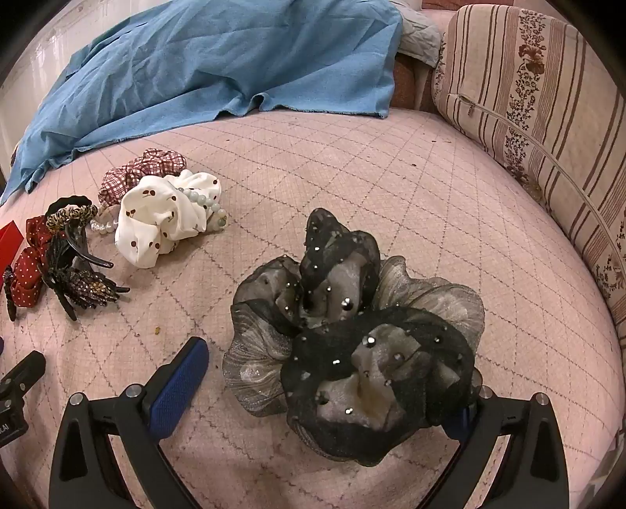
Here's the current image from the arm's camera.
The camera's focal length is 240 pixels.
**Let me know the depth of the spot at (148, 367). Answer in millimetres.**
96 millimeters from the camera.

**What's the camera's distance to the spot at (462, 311)? Answer in millimetres.**
77 millimeters or so.

**What is the distance between the camera and the big black-and-grey organza scrunchie at (352, 337)? Answer in millimetres.**
Roughly 71 millimeters.

**Guess how far the white cherry-print scrunchie at (164, 215) is from the lens. Answer in millimetres.**
I'd say 119 millimeters.

